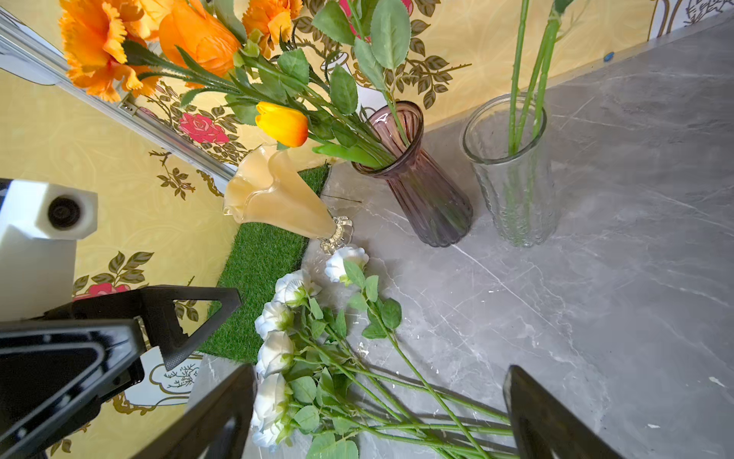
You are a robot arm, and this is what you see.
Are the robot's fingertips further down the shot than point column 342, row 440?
No.

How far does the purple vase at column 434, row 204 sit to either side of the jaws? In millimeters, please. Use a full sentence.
Measured left/right from the fingertips, the purple vase at column 434, row 204 sits 78 millimeters to the right.

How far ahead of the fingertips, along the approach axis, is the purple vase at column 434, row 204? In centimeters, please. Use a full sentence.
Projected onto the approach axis, the distance from the fingertips to the purple vase at column 434, row 204 comes to 26.7 centimeters.

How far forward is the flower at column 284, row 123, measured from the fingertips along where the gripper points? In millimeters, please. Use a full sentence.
Counting only the direction the gripper points, the flower at column 284, row 123 is ahead of the jaw tips by 174 millimeters.

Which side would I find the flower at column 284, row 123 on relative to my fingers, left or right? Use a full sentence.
With the gripper as reference, the flower at column 284, row 123 sits to the left.

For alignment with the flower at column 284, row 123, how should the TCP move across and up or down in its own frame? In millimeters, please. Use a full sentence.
The alignment correction needed for the flower at column 284, row 123 in the tool frame is 80 millimeters to the left and 66 millimeters up.

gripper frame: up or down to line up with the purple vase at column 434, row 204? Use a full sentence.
In the gripper frame, the vertical direction toward the purple vase at column 434, row 204 is down.

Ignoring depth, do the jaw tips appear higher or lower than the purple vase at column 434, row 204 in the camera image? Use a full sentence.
The jaw tips are lower in the camera image.

